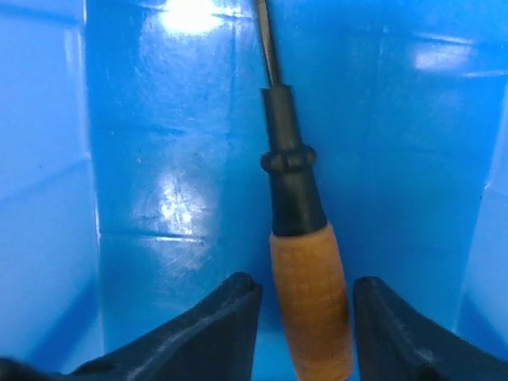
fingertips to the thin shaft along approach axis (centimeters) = 4
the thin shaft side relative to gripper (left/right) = left
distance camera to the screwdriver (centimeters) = 13
